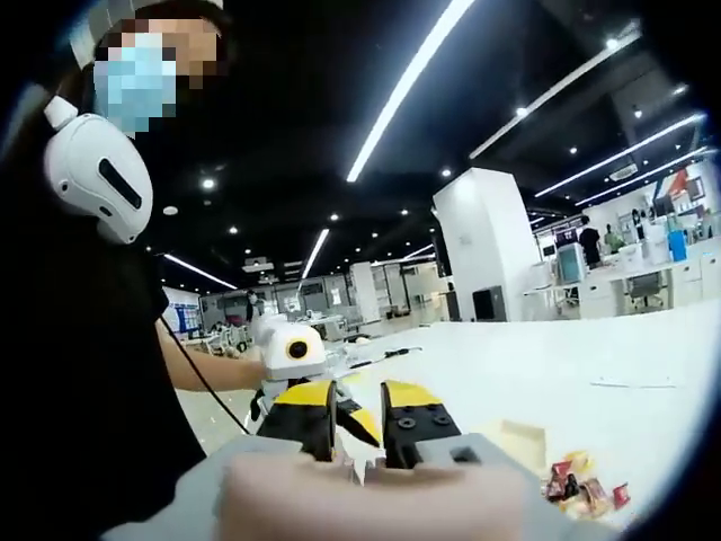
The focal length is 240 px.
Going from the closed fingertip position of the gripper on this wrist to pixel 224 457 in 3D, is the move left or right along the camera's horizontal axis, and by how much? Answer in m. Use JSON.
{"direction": "left", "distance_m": 0.050}

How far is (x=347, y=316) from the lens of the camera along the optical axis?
5606mm

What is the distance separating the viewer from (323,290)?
5.67 metres

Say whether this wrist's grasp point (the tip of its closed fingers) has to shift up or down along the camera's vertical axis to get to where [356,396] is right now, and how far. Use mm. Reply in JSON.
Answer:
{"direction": "down", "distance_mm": 379}

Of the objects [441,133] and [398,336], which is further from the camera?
[441,133]

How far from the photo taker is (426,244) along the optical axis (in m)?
5.23

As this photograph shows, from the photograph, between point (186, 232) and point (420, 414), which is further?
point (186, 232)

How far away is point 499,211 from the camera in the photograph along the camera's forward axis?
2.76 meters

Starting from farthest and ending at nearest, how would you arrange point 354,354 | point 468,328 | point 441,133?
point 441,133 > point 468,328 > point 354,354

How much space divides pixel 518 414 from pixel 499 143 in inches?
132.47

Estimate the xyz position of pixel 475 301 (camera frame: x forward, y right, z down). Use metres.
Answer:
(2.810, 1.528, 0.338)

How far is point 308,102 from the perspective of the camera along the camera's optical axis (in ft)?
5.59

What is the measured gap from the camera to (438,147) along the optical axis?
100.86 inches

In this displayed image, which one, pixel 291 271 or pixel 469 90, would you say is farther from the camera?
pixel 291 271

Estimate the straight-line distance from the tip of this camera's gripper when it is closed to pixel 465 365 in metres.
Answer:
0.86

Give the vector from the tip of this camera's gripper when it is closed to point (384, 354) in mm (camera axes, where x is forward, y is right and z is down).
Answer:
(1125, 135, 379)

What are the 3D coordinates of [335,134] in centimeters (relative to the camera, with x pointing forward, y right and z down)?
(221.3, -24.5, -150.0)

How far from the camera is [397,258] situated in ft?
18.07

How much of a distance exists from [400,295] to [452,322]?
3.67 meters

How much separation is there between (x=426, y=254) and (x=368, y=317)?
6.437ft

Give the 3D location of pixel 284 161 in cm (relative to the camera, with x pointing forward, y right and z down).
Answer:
(248.8, -86.9, -134.2)

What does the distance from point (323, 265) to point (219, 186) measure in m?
3.43

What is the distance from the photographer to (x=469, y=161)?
2846mm

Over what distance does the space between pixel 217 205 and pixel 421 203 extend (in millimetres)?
3404

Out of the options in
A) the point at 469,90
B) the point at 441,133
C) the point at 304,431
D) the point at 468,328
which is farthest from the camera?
the point at 441,133

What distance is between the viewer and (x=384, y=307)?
216.00 inches

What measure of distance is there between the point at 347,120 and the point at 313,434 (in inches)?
99.77
